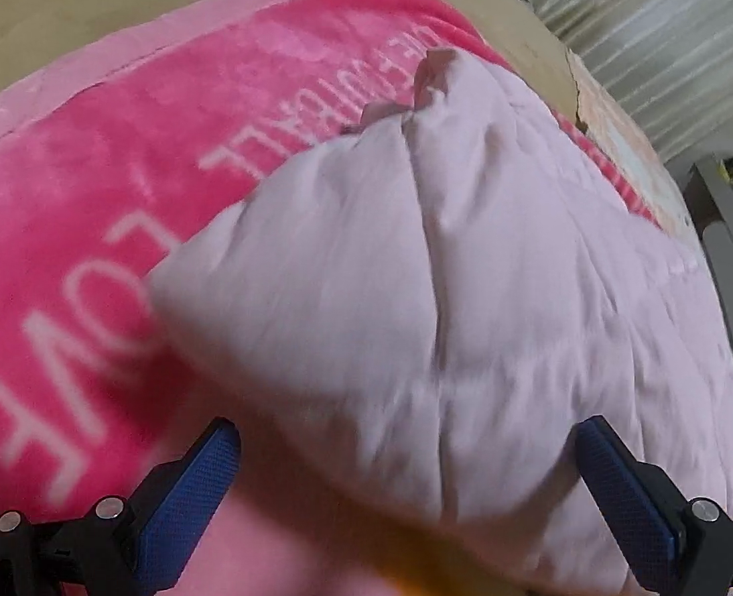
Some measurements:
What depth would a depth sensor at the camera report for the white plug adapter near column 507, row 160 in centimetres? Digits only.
No white plug adapter in view.
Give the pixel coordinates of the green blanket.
Green blanket not found.
distance from camera to the bright pink blanket near column 72, row 232 in centimetres? Digits only.
13.8
